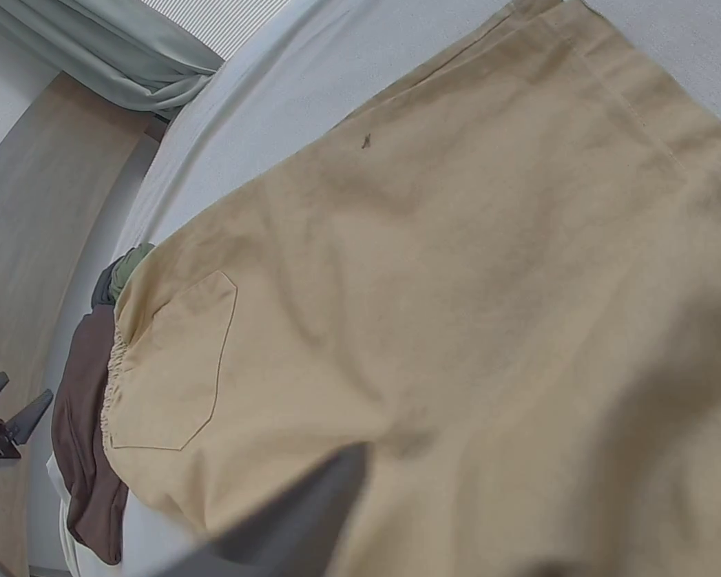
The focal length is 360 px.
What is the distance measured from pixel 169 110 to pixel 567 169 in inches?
56.63

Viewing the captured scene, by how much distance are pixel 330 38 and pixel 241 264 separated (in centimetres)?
31.1

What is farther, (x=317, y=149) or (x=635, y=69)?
(x=317, y=149)

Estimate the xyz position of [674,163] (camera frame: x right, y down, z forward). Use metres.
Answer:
(0.100, -0.041, 0.082)

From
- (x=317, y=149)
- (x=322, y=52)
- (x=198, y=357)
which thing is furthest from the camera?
(x=322, y=52)

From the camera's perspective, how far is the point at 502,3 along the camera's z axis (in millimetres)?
177

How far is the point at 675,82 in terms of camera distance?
0.085 meters

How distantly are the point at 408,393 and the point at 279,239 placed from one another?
127 mm

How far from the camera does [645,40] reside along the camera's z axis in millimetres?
99

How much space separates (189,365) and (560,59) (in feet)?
0.939

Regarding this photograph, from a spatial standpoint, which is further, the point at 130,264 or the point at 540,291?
the point at 130,264

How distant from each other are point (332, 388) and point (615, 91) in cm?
17.2

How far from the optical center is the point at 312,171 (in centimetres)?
20.8

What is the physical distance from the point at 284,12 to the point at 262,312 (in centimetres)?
98.1

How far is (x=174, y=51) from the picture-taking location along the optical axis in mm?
1041

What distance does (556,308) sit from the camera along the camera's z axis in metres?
0.102

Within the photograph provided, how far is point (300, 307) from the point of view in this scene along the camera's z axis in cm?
19.1

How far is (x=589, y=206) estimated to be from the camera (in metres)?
0.103

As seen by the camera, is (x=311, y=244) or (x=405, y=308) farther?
(x=311, y=244)

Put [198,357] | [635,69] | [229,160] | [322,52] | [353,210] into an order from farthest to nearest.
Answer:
[229,160] > [322,52] > [198,357] > [353,210] > [635,69]

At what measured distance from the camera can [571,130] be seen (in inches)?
4.57

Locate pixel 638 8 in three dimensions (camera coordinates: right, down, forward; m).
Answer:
(0.123, -0.135, 0.105)

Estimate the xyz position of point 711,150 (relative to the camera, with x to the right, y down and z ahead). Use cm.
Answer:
(10.9, -4.4, 7.2)
